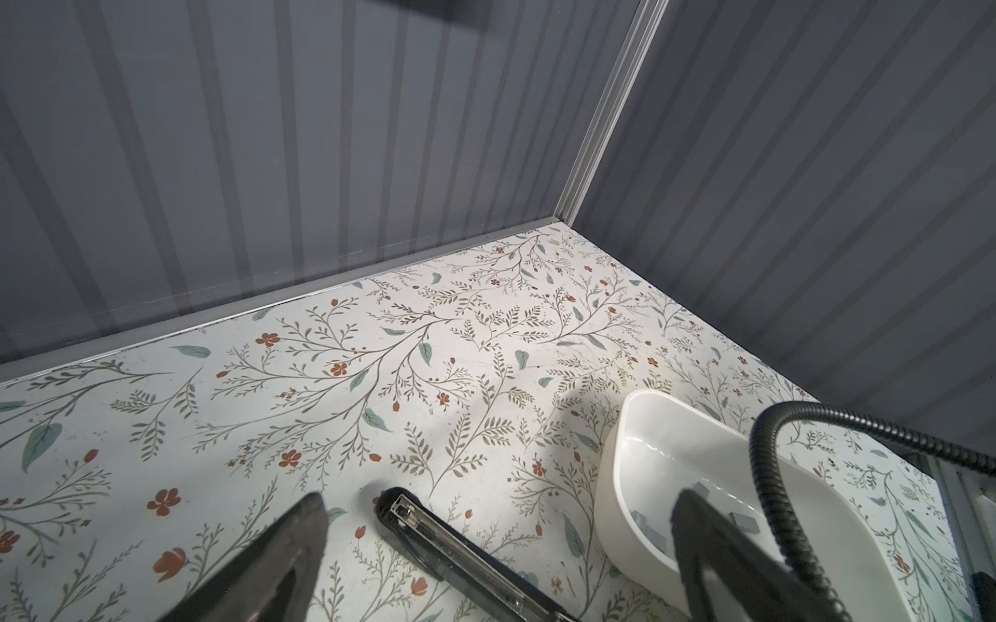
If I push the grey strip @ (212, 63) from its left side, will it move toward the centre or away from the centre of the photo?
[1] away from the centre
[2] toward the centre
[2] toward the centre
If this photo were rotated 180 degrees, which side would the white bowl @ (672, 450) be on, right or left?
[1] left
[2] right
[1] left
